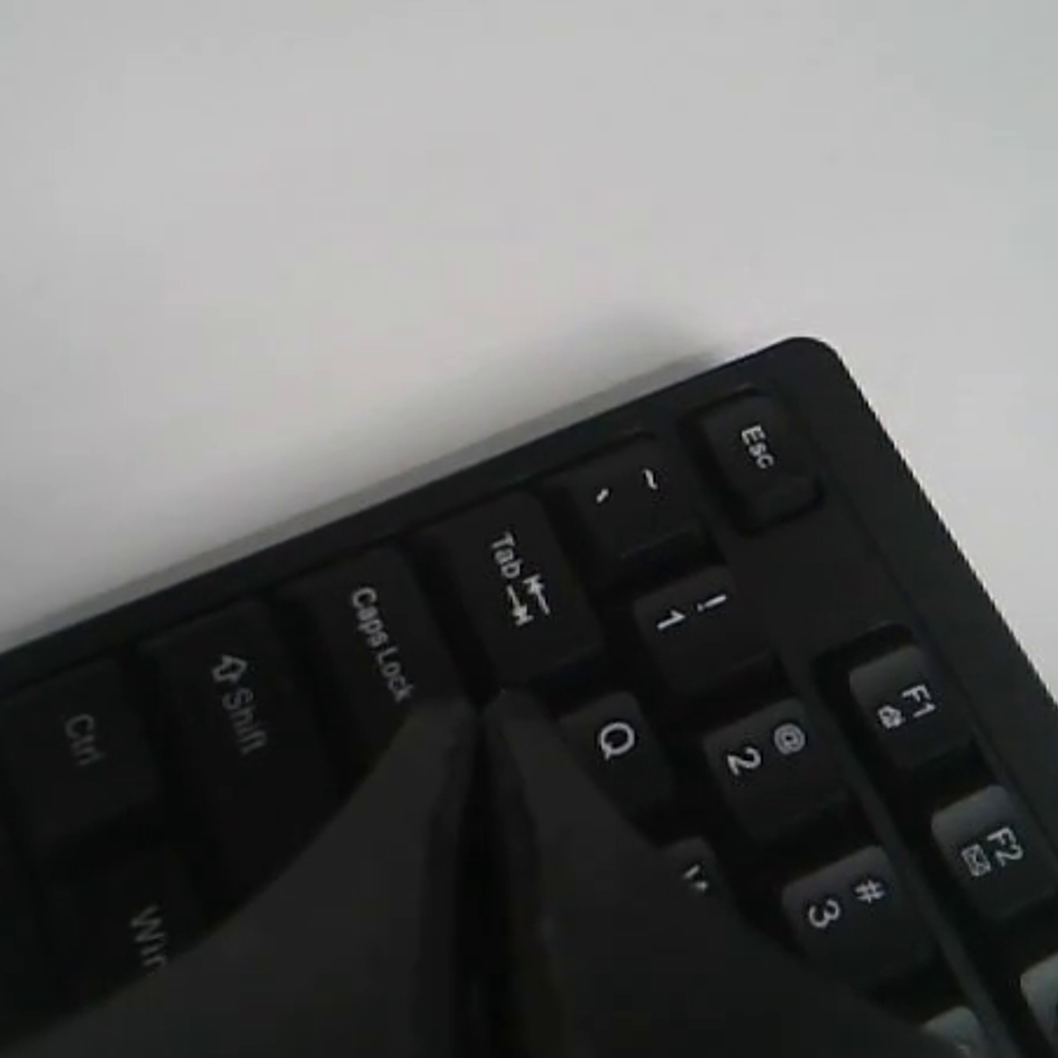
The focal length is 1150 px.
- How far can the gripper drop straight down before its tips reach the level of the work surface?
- 1.5 inches.
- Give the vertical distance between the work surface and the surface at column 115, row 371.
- 0.0 inches.
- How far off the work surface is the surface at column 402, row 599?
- 0.8 inches.
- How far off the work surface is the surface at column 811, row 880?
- 0.9 inches.
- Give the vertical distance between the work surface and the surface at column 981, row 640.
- 0.8 inches.
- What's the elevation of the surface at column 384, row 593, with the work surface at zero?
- 0.8 inches.
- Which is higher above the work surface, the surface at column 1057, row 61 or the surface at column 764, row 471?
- The surface at column 764, row 471.
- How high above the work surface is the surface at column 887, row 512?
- 0.8 inches.
